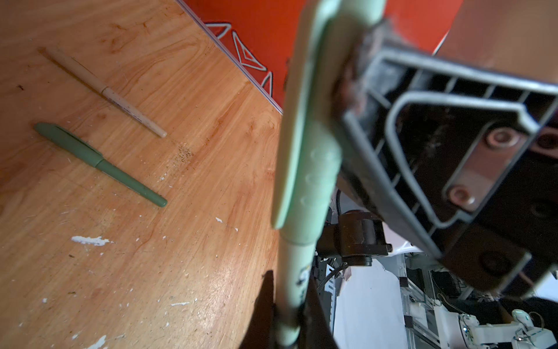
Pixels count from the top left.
Prompt: How far does the camera sit from the tan pen near [105, 90] in centimetres? Just the number.
Response: 23.9

Prompt: Tell me the distance between the camera and the dark green pen near [99, 163]. (in centimetres) Just the number.
Response: 21.6

Prompt: Of the spot at [117, 140] and the spot at [354, 294], which lies nearer to the camera?
Response: spot at [117, 140]

Prompt: Measure how far the tan pen near [105, 90] and the dark green pen near [99, 163] are from each other. (in centimetres) Just the number.
Response: 8.7

Prompt: Does the spot at [445, 205] lie beyond 5 cm of the camera?
Response: Yes.

